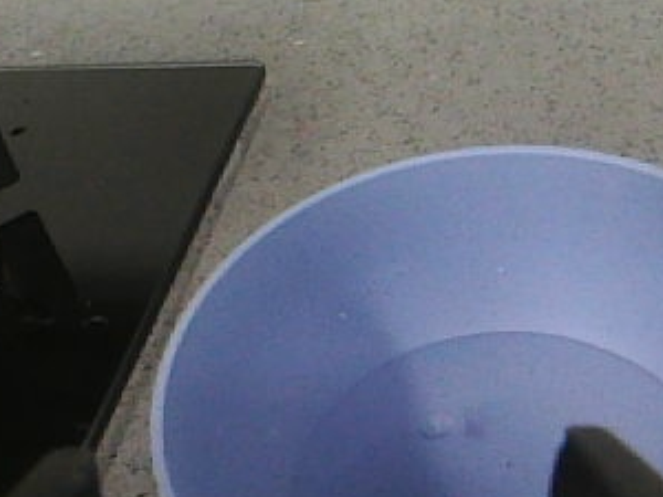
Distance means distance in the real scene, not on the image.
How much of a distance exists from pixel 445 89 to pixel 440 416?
178 millimetres

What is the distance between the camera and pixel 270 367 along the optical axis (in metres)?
0.288

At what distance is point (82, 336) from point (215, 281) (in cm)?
11.3

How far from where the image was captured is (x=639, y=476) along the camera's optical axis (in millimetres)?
101

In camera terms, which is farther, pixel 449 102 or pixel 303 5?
pixel 303 5

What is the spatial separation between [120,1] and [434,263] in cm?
30.4

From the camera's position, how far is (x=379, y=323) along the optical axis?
30.9 centimetres

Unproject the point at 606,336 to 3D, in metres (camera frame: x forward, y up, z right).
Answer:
(0.297, -0.024, 0.075)

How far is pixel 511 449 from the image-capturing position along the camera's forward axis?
0.962 ft

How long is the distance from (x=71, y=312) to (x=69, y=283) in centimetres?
1.5

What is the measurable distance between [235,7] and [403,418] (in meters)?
0.278

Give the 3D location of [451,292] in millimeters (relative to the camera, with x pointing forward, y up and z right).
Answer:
(310, -13, 34)

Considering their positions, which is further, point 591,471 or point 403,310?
point 403,310

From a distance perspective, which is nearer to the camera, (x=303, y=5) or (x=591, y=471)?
(x=591, y=471)

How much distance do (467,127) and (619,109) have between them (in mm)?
58

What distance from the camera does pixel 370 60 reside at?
18.38 inches

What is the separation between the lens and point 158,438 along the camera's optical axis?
0.234 meters

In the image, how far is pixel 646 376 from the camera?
0.954 ft

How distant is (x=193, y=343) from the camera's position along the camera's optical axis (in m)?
0.260

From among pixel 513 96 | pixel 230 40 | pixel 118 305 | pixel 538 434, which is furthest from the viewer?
pixel 230 40

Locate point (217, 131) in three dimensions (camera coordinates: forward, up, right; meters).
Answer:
(0.441, 0.048, -0.047)

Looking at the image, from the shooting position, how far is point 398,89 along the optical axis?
0.447 metres

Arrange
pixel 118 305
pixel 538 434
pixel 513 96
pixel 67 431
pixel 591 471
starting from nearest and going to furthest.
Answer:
1. pixel 591 471
2. pixel 538 434
3. pixel 67 431
4. pixel 118 305
5. pixel 513 96
